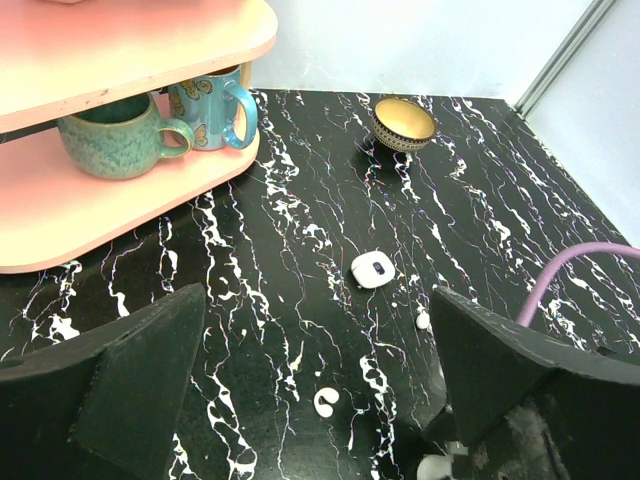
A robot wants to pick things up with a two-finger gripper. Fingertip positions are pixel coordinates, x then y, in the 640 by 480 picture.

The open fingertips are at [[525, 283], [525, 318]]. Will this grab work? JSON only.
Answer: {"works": false, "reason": "finger_hits_object"}

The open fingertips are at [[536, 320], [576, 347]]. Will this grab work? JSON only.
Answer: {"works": false, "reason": "misses"}

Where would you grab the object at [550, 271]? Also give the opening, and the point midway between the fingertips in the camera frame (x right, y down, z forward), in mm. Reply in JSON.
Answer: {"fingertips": [[516, 285], [539, 304]], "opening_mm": 38, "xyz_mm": [283, 70, 531]}

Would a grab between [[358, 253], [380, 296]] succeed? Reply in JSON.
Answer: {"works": true}

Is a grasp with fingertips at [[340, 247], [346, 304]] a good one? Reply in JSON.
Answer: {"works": false, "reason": "misses"}

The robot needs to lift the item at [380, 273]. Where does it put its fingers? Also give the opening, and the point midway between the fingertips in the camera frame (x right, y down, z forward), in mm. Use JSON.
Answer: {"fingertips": [[346, 257], [394, 289]], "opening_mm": 72, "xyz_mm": [63, 38, 502]}

